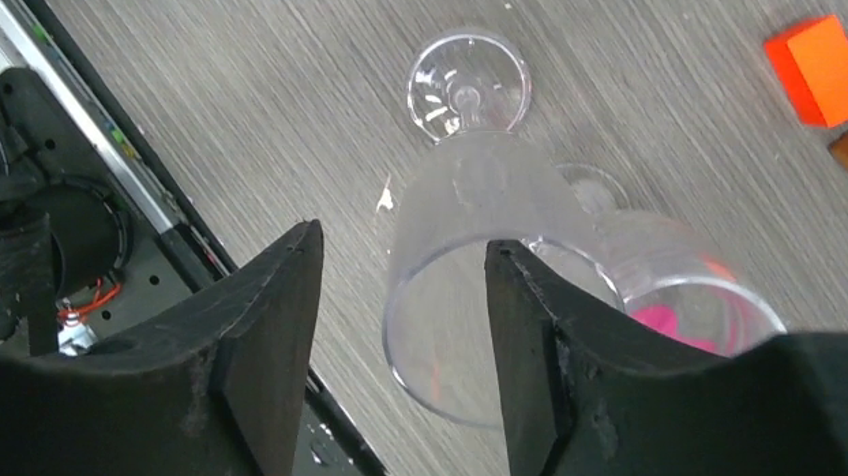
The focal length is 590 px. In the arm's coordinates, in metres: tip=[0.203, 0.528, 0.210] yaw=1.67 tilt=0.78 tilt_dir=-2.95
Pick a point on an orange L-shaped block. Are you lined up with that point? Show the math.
Orange L-shaped block: pixel (836, 78)
Going straight down, the gripper lands at: (435, 165)
Gap right in the image ≈ 0.200 m
Gap up in the image ≈ 0.048 m
Image right, in the arm's axes = (cos(yaw), sin(yaw)) = (cos(1.67), sin(1.67)) = (-0.099, 0.995)
Image up, in the arm's axes = (-sin(yaw), cos(yaw)) = (-0.995, -0.099)
Move = gap right * image right + gap up * image up = 0.200 * (-0.099, 0.995) + 0.048 * (-0.995, -0.099) = (-0.068, 0.194) m
Goal = tip + move = (0.203, 0.528) + (-0.068, 0.194) = (0.135, 0.722) m
Distance to move = sqrt((-0.068)^2 + 0.194^2) = 0.206 m
Lined up (within 0.02 m)? 0.206 >= 0.02, so no
